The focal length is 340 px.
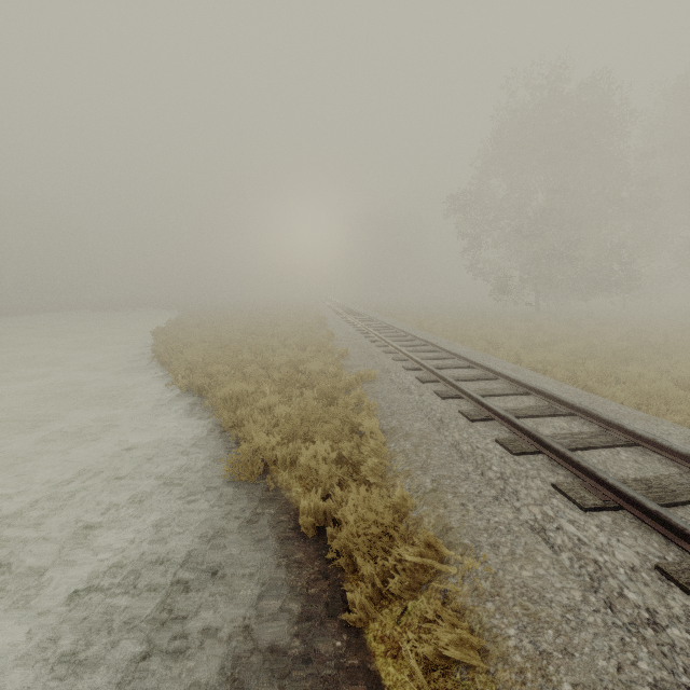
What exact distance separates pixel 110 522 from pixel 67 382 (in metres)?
9.94

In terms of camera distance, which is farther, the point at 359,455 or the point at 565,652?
the point at 359,455

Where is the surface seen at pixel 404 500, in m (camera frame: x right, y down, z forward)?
(0.73, 1.90, 4.21)

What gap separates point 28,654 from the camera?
314 cm

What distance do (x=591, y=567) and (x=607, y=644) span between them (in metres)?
0.68

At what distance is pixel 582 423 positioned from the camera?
19.6 feet

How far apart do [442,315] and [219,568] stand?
89.0 ft

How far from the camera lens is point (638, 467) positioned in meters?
4.53

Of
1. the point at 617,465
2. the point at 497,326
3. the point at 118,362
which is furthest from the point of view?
the point at 497,326

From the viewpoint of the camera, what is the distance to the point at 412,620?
122 inches

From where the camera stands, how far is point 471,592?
9.76ft

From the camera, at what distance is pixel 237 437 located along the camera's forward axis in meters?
7.15

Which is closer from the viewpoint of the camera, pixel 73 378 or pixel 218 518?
pixel 218 518

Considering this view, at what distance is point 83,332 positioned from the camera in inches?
1049

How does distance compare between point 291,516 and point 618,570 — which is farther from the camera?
point 291,516

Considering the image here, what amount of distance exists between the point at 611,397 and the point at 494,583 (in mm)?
7234

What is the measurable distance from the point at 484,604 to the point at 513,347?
12.5m

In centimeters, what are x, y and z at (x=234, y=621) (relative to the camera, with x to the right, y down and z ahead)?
(-106, 266, 332)

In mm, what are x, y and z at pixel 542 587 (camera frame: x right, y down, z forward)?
(1681, 2057, 2932)

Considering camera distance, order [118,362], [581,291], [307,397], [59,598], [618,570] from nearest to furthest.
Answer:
[618,570] → [59,598] → [307,397] → [118,362] → [581,291]
